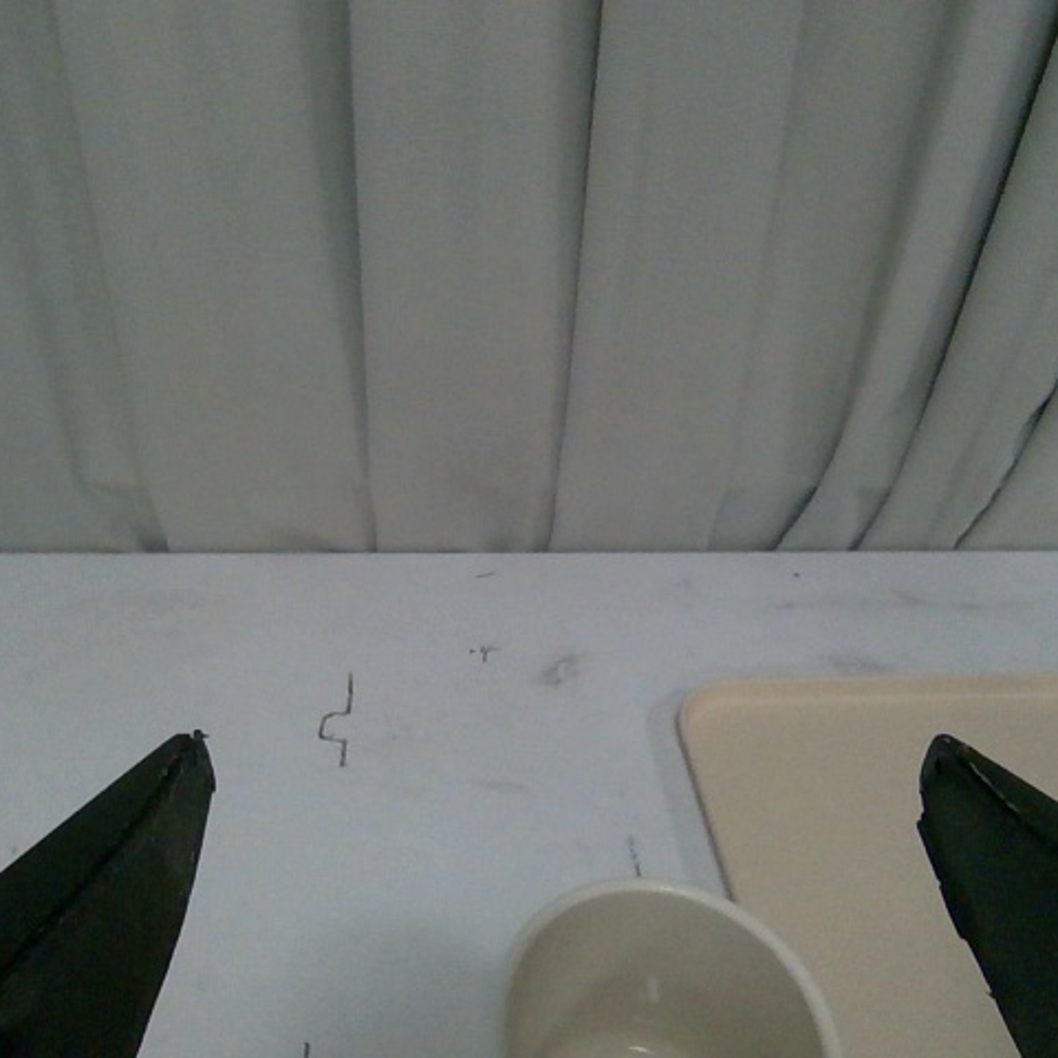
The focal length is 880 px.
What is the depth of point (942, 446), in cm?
54.7
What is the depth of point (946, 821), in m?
0.095
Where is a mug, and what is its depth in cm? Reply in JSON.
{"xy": [662, 975], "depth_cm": 30.1}
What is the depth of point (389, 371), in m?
0.512
